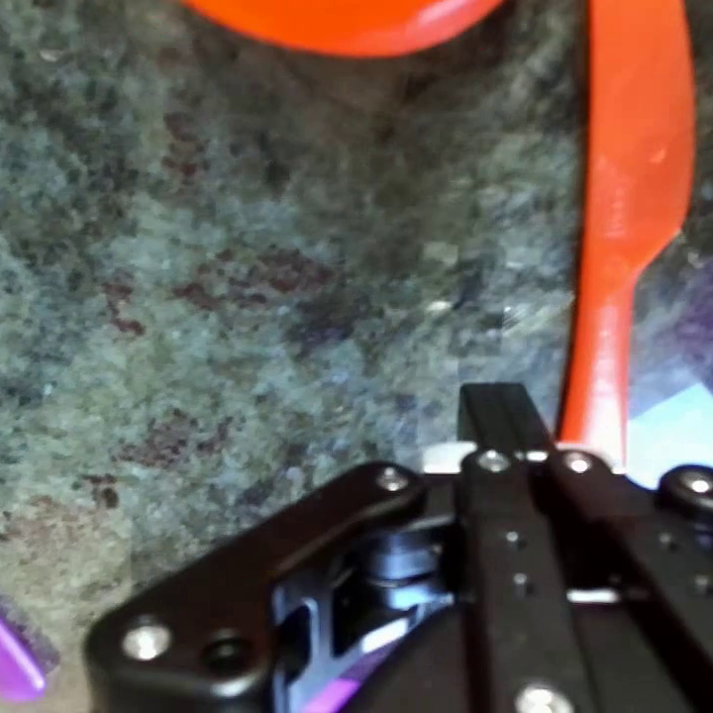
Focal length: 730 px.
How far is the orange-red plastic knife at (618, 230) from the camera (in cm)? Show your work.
Real size ≈ 2.1 cm
Endpoints: (583, 228), (675, 235)
Apparent size = sqrt((675 - 583)^2 + (235 - 228)^2) = 92 px
Depth = focal length * real size / apparent size = 730 * 2.1 / 92 = 16.7 cm
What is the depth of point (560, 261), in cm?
17.5
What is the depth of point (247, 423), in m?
0.206
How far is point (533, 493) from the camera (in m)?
0.120
